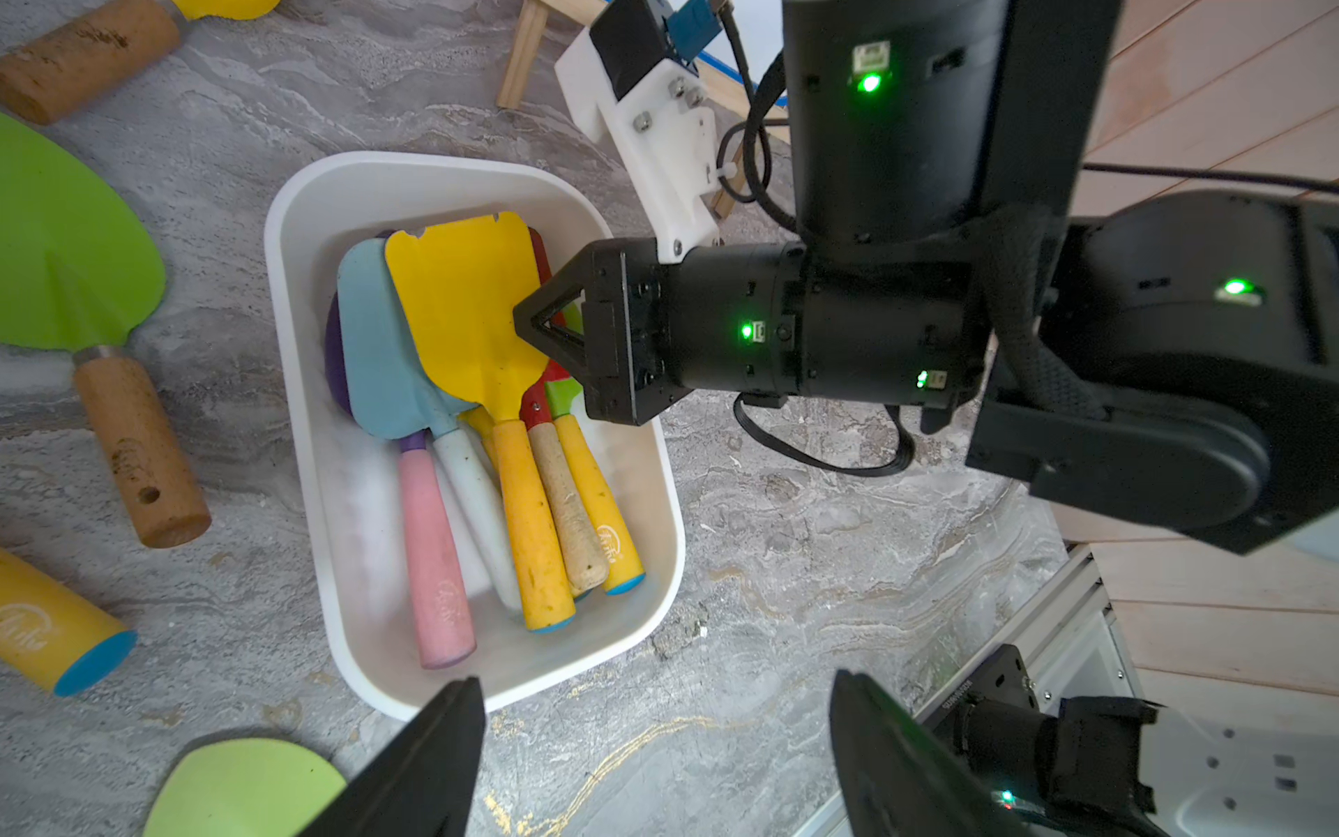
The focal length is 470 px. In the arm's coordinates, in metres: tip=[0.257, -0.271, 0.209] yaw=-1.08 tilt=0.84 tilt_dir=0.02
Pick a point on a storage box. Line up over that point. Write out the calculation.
Storage box: pixel (300, 378)
Spot straight below the gripper: (513, 616)
Error right in the picture ≈ -0.095 m
Error up in the picture ≈ 0.093 m
Picture right, in the arm's axes = (cos(yaw), sin(yaw)) = (cos(-1.08), sin(-1.08)) = (0.471, -0.882)
Picture up, in the arm's axes = (-sin(yaw), cos(yaw)) = (0.882, 0.471)
Move = error right × picture right + error up × picture up = -0.095 × (0.471, -0.882) + 0.093 × (0.882, 0.471) = (0.037, 0.128) m
Goal = tip + move = (0.257, -0.271) + (0.037, 0.128) = (0.294, -0.143) m
Distance to move = √(0.037² + 0.128²) = 0.133 m
Lined up before the move (within 0.02 m)? 0.133 ≥ 0.02, so no
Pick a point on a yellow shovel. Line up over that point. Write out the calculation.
Yellow shovel: pixel (464, 305)
Spot straight below the gripper: (513, 616)
Error right in the picture ≈ -0.038 m
Error up in the picture ≈ 0.139 m
Picture right, in the arm's axes = (cos(yaw), sin(yaw)) = (cos(-1.08), sin(-1.08)) = (0.471, -0.882)
Picture up, in the arm's axes = (-sin(yaw), cos(yaw)) = (0.882, 0.471)
Move = error right × picture right + error up × picture up = -0.038 × (0.471, -0.882) + 0.139 × (0.882, 0.471) = (0.105, 0.099) m
Goal = tip + move = (0.257, -0.271) + (0.105, 0.099) = (0.362, -0.172) m
Distance to move = √(0.105² + 0.099²) = 0.144 m
Lined up before the move (within 0.02 m)? 0.144 ≥ 0.02, so no
